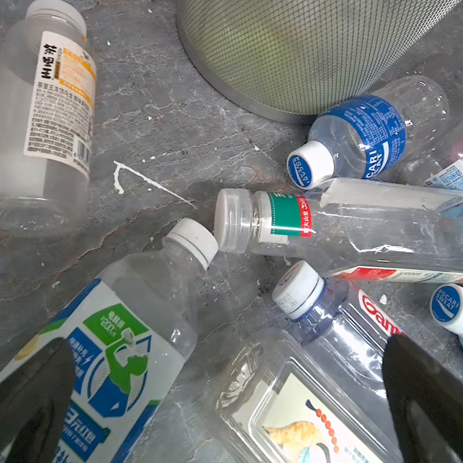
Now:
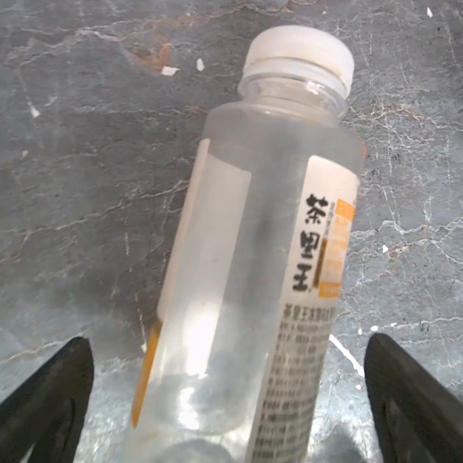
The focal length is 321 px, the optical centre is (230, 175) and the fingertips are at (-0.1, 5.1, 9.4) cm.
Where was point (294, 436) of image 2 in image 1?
[55, 136]
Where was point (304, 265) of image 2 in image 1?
[46, 69]
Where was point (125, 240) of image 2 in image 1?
out of view
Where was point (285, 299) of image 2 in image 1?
[38, 80]
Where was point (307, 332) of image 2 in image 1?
[55, 95]
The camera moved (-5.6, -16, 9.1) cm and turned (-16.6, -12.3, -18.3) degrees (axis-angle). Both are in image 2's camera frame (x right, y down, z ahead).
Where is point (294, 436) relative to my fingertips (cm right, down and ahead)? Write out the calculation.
Same point in image 1: (55, 136)
Lens distortion: small
Corrected for the turn = (55, 136) rotated by (16.6, 12.3, 18.3) degrees = (158, -1)
Disparity in y = -1 − 436 = -437 px
Pixels from centre = -1 − 175 = -176 px
Depth = (focal length × move down − pixels from centre × move ahead) / disparity = (321 × (-16) − (-176) × 9.1) / (-437) = (-5136 − (-1601.6)) / (-437) = -3534.4 / (-437) = 8.1 cm
Right of the camera ≈ 1.6 cm
Down from the camera ≈ 6.2 cm
From the fingertips = (right, down, depth) − fingertips = (1.6, 6.2, 8.1) − (-0.1, 5.1, 9.4) = (1.7, 1.1, -1.3) cm
Between the fingers? yes
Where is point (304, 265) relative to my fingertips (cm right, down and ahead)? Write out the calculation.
Same point in image 1: (46, 69)
Lens distortion: small
Corrected for the turn = (46, 69) rotated by (16.6, 12.3, 18.3) degrees = (165, -81)
Disparity in y = -81 − 265 = -346 px
Pixels from centre = -81 − 175 = -256 px
Depth = (focal length × move down − pixels from centre × move ahead) / disparity = (321 × (-16) − (-256) × 9.1) / (-346) = (-5136 − (-2329.6)) / (-346) = -2806.4 / (-346) = 8.1 cm
Right of the camera ≈ 1.9 cm
Down from the camera ≈ 2.1 cm
From the fingertips = (right, down, depth) − fingertips = (1.9, 2.1, 8.1) − (-0.1, 5.1, 9.4) = (2.0, -3.0, -1.3) cm
Between the fingers? no
